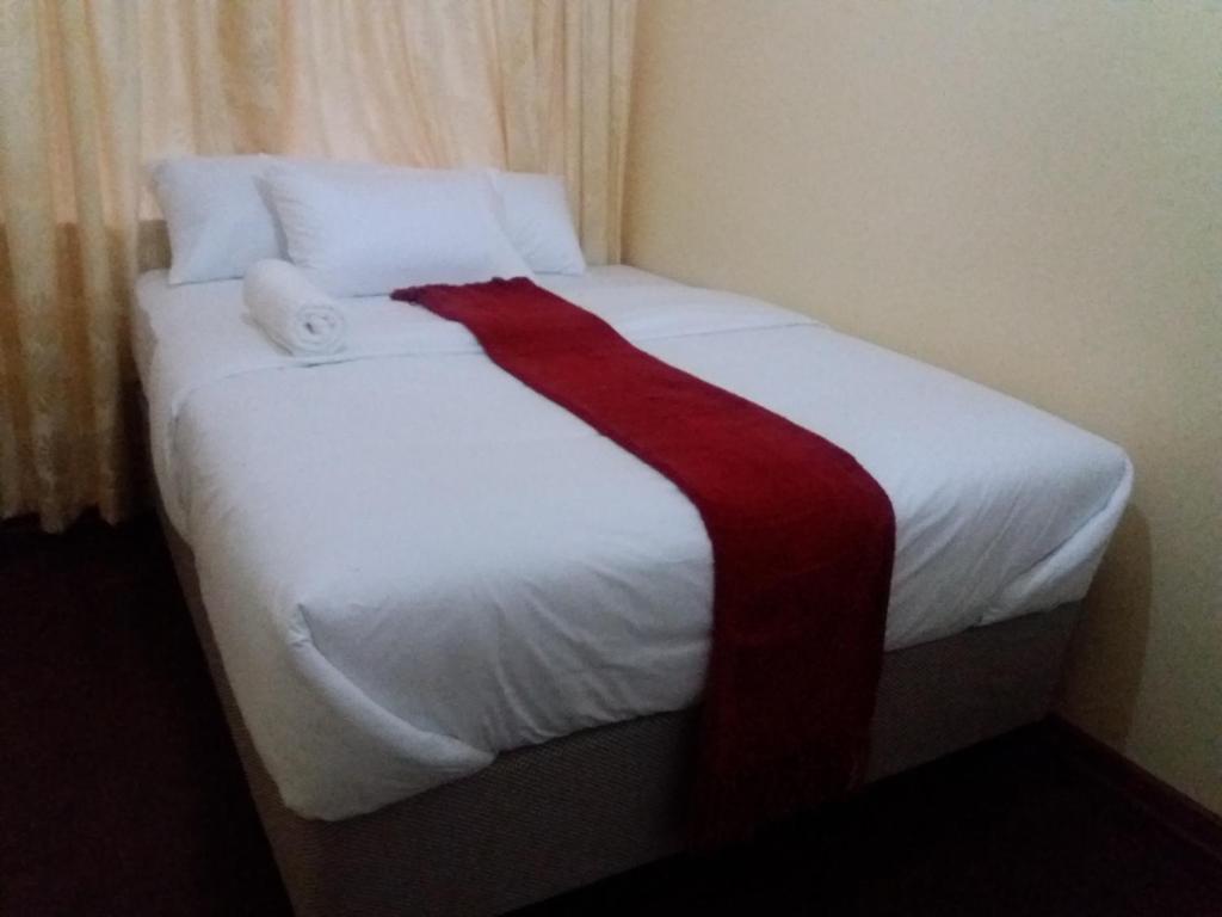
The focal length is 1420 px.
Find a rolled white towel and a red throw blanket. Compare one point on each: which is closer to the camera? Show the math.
Rolled white towel: at (294, 309), depth ≈ 327.1 cm
Red throw blanket: at (755, 539), depth ≈ 265.9 cm
Compare the depths: 265.9 < 327.1
Answer: red throw blanket
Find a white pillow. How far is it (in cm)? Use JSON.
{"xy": [392, 226], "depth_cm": 406.0}
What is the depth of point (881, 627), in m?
2.832
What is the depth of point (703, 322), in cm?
388.3
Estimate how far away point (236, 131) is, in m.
4.265
